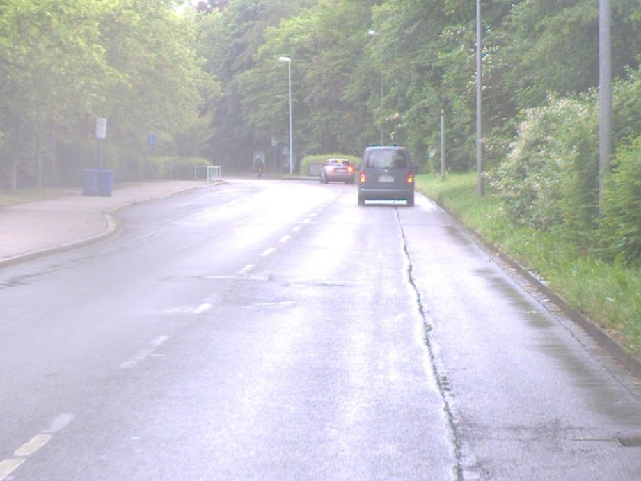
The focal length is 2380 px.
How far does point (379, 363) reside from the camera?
17.3 m

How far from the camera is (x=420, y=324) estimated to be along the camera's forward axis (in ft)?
68.9

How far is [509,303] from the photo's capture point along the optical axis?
24.0 metres

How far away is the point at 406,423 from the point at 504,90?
177 feet

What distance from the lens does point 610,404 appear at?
14.9m

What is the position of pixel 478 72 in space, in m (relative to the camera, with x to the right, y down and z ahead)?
(4.49, -4.73, 67.67)

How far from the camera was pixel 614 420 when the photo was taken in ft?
45.0

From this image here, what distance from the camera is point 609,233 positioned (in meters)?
27.4

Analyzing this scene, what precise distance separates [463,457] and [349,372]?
171 inches

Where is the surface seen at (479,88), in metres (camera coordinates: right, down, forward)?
(4.58, -4.34, 68.19)

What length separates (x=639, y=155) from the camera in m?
26.9

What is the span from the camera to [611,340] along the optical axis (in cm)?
1958

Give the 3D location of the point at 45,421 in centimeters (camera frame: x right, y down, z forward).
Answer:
(-152, 99, 1327)

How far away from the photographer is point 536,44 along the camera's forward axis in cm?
6493
